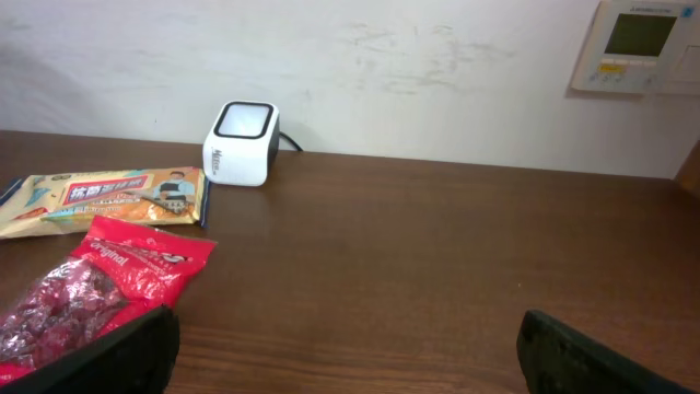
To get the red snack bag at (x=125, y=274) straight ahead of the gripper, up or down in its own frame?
Down.
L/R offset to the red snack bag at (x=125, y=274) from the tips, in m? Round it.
0.18 meters to the left.
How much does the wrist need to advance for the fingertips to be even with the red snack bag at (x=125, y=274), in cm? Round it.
Approx. 16 centimeters.
